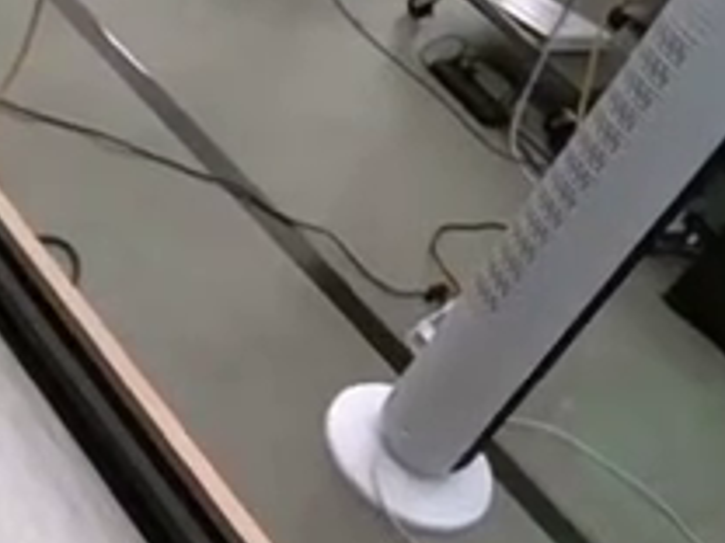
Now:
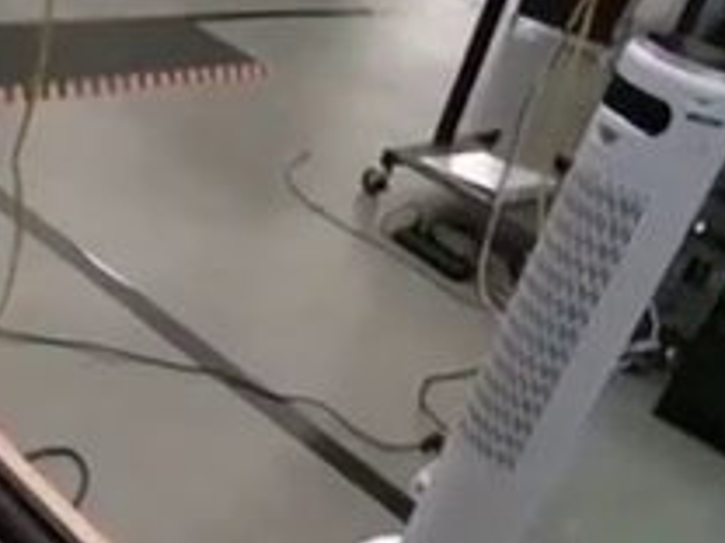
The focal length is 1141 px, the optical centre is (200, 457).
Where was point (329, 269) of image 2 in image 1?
[358, 91]
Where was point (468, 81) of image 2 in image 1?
out of view
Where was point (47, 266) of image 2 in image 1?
[64, 40]
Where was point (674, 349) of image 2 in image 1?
[697, 236]
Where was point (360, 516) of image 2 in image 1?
[353, 360]
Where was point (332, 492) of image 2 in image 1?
[330, 330]
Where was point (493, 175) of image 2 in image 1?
[547, 18]
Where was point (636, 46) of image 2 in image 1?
out of view
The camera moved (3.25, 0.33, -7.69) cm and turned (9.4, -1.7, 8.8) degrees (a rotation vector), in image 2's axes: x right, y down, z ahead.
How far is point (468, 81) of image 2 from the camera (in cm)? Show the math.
Same point in image 1: out of view, so can't triangulate
Depth ≈ 357.3 cm
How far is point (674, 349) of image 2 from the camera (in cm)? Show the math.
Same point in image 1: (697, 236)
Lens distortion: small
Without the rotation = (697, 236) rotated by (-9.4, 1.7, -8.8) degrees = (700, 349)
Shift in x = 700 - 674 = 26 px
Pixels from centre = 700 - 200 = 500 px
Depth = (focal length * move right - pixels from centre * move ahead) / shift = (1141 * 3.25 - 500 * (-7.69)) / 26 = (3708.25 - (-3845)) / 26 = 7553.25 / 26 = 290.5 cm
